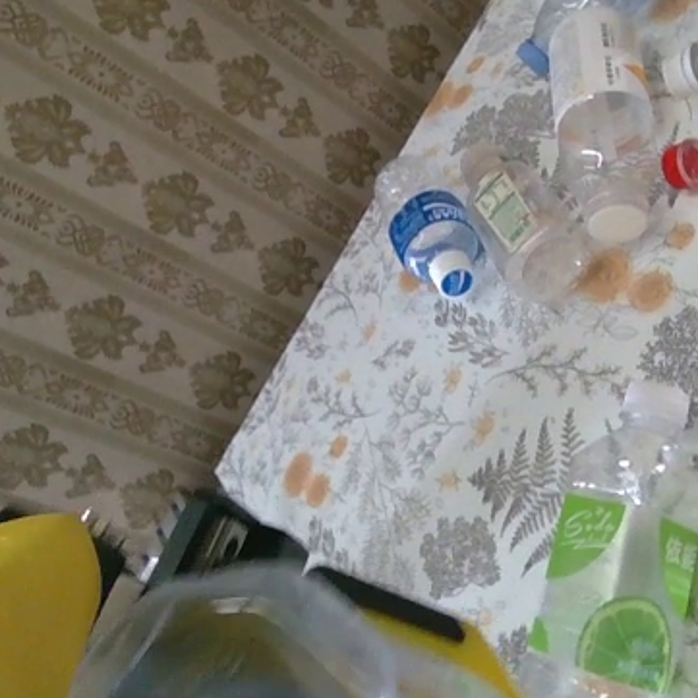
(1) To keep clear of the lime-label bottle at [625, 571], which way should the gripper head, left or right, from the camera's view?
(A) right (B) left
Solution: B
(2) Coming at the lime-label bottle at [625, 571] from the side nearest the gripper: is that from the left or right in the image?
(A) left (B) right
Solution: A
